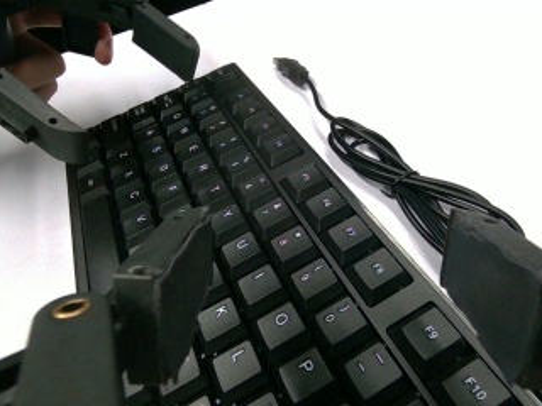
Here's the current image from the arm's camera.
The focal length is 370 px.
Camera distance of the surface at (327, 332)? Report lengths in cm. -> 12.3cm
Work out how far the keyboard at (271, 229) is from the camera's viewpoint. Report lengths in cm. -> 15.8cm
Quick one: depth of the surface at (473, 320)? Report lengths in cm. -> 8.0cm
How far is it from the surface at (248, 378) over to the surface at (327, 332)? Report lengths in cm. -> 3.0cm
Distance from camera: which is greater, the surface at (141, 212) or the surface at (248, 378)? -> the surface at (141, 212)
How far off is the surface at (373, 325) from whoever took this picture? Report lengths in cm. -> 12.4cm
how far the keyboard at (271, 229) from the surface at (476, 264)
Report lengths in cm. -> 9.2cm
